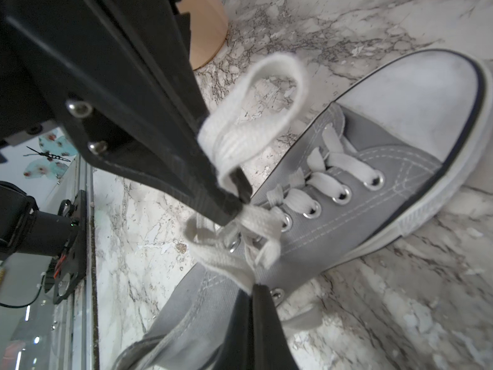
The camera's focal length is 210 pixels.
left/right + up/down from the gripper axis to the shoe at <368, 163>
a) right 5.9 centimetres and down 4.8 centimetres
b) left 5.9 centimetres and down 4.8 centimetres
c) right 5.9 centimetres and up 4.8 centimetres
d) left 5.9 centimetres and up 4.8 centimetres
c) right 5.9 centimetres and up 4.8 centimetres
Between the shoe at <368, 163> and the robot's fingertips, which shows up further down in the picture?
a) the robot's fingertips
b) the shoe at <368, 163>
a) the robot's fingertips
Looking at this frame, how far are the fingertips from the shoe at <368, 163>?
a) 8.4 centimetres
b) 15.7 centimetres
a) 8.4 centimetres
